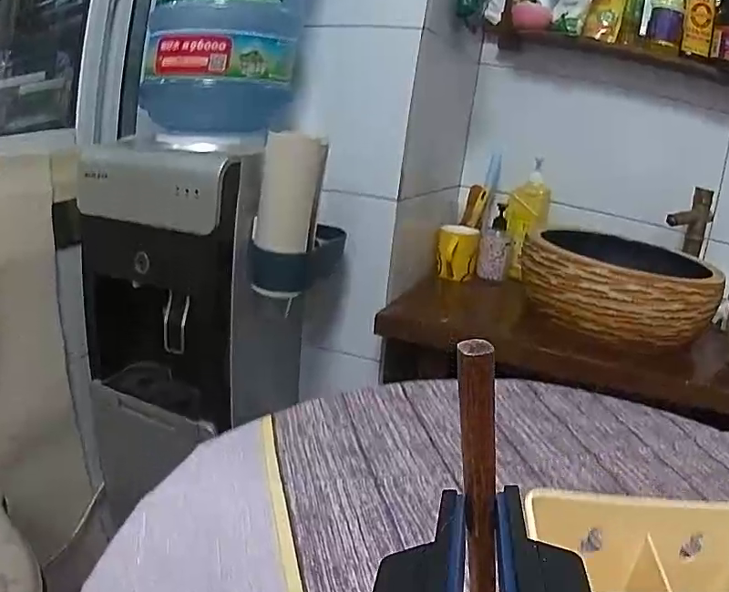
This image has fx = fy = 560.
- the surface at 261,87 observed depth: 811 mm
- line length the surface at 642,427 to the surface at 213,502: 495 mm
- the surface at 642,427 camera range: 602 mm
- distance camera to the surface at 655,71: 1034 mm
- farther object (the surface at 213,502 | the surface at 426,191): The surface at 426,191
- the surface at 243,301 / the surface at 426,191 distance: 418 mm
